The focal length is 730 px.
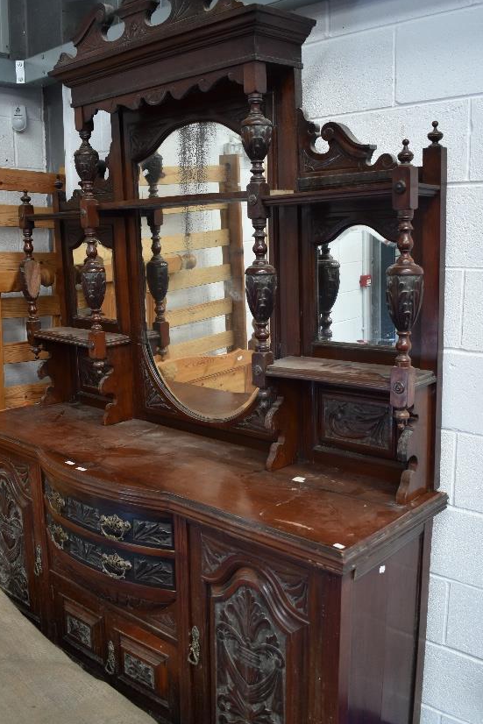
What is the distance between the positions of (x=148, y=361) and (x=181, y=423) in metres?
0.24

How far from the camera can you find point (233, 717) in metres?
1.83

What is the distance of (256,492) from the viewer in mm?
1835

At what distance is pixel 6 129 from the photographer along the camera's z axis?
118 inches

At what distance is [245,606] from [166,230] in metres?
1.16

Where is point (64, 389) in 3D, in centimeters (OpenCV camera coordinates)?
(-69, 11, 283)

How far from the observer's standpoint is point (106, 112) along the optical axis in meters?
2.43

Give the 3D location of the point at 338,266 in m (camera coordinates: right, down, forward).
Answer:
(0.25, -0.25, 1.92)

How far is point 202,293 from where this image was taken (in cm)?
220

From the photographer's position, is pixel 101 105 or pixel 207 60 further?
pixel 101 105

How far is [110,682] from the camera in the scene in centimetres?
216

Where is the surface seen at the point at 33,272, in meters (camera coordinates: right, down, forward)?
(-0.77, -0.33, 2.70)

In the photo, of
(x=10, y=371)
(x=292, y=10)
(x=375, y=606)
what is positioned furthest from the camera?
(x=10, y=371)

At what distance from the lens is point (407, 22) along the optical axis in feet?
6.00

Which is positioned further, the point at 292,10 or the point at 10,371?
the point at 10,371

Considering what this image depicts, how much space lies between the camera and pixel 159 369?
242 centimetres

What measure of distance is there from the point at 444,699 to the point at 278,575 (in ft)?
2.40

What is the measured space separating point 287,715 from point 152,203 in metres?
1.45

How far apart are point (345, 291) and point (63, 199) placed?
4.29 feet

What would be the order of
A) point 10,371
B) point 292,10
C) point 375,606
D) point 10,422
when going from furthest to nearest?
point 10,371
point 10,422
point 292,10
point 375,606

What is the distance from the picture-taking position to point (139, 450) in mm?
2211

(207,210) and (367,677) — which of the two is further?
(207,210)

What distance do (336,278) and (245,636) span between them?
3.04 ft
